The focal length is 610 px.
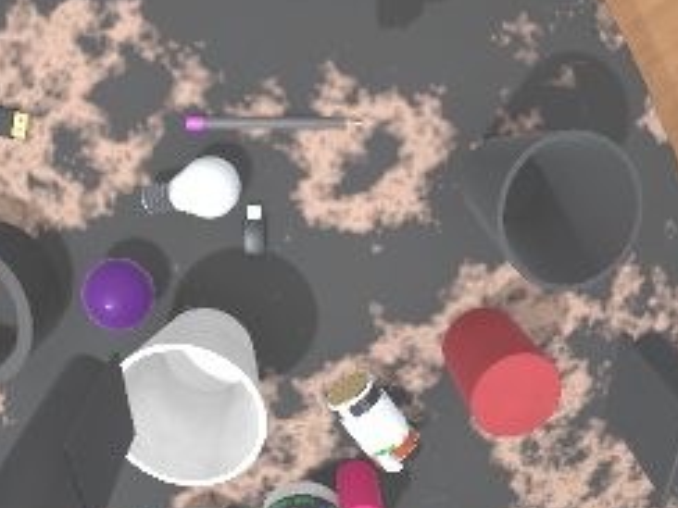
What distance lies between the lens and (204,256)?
1.175 feet

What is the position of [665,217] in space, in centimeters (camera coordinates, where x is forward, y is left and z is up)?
(37.0, -22.0, 2.0)

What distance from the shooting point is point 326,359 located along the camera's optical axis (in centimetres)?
38.0

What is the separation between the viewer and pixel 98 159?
0.34 meters

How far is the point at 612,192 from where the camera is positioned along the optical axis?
0.903 feet

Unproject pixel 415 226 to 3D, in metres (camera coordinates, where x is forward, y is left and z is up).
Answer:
(0.361, -0.045, 0.016)

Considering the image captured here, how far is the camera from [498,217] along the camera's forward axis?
25.4 cm

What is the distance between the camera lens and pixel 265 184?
0.35 metres

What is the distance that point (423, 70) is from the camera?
0.34m

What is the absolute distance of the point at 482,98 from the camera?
343 millimetres
